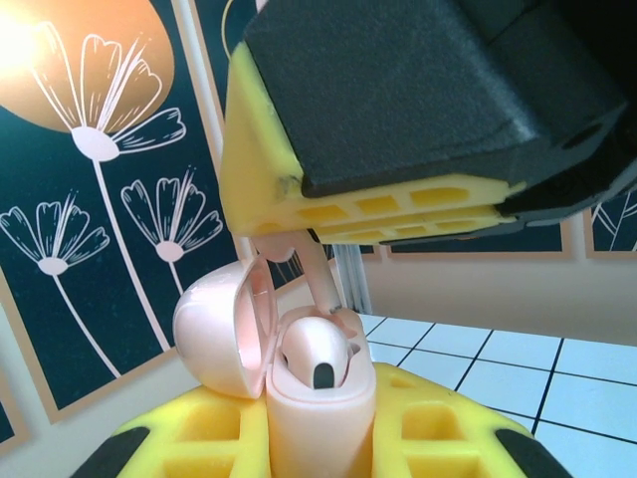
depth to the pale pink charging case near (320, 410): 63 millimeters
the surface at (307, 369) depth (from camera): 67 millimeters
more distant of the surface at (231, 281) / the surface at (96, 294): the surface at (96, 294)
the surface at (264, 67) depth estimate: 72 millimeters
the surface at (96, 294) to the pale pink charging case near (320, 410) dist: 517 millimeters
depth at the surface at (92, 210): 495 millimeters
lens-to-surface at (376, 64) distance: 62 millimeters
